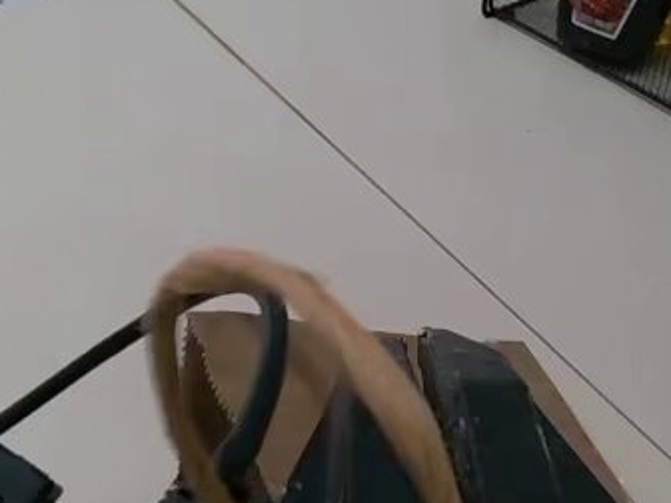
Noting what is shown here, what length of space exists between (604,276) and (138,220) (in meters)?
0.258

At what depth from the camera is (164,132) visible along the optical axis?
520 mm

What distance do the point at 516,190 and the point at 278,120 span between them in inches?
6.43

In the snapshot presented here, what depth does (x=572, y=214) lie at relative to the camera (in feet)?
1.467

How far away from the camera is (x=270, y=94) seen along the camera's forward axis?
552mm

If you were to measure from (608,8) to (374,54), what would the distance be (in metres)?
0.164

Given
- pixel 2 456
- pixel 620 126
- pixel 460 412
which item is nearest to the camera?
pixel 460 412

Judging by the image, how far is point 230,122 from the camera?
1.730ft

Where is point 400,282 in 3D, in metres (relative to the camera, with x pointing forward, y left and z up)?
(0.411, -0.034, -0.017)

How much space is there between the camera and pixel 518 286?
40.6 cm

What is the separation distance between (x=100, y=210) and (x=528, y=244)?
0.244 meters

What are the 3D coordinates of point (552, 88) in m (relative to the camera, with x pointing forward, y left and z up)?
(0.544, -0.148, 0.110)

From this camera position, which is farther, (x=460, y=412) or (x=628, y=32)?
(x=628, y=32)

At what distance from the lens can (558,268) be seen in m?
0.416

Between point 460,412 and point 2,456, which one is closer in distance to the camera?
point 460,412

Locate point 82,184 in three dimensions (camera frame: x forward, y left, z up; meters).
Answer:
(0.481, 0.153, 0.040)

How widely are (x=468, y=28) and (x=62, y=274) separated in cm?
36.1

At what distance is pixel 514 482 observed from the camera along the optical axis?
0.064 meters

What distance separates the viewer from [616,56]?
1.797 feet

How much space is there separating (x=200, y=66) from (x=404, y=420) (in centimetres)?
55.0

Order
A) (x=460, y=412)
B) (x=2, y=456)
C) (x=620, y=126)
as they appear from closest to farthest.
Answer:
(x=460, y=412), (x=2, y=456), (x=620, y=126)

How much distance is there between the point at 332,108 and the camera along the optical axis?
53.5 cm

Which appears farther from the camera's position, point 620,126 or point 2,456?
point 620,126
